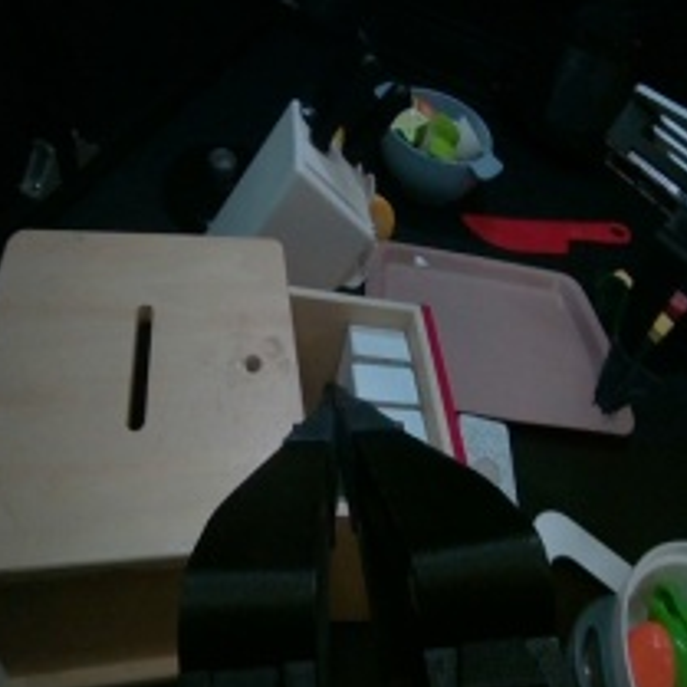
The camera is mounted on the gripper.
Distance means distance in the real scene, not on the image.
The segment joining point [159, 530] and point [139, 185] has a length of 354 millimetres.
Relative to the camera, point [159, 530] sits at a depth of 197 millimetres.
For point [113, 264] versus point [481, 139], closer to the camera is point [113, 264].
